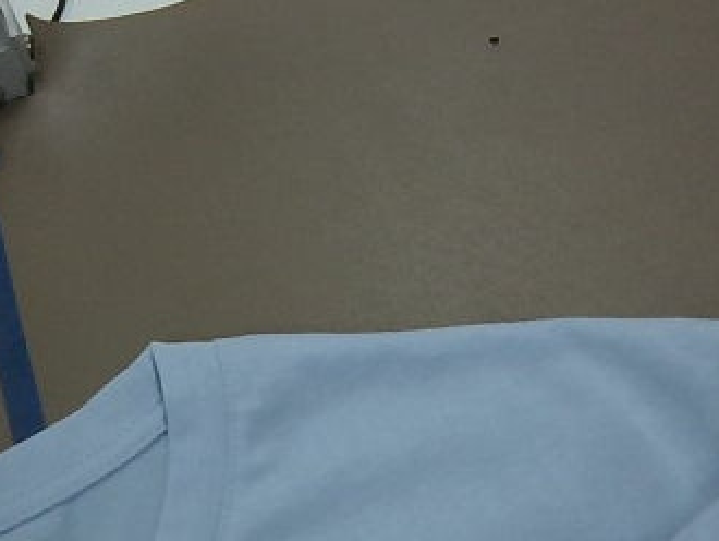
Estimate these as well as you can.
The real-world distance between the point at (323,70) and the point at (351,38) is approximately 1.9 centimeters.
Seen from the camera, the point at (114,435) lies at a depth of 27.9 centimeters.
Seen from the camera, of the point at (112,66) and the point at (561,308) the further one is the point at (112,66).
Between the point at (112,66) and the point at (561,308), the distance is 19.1 centimeters.
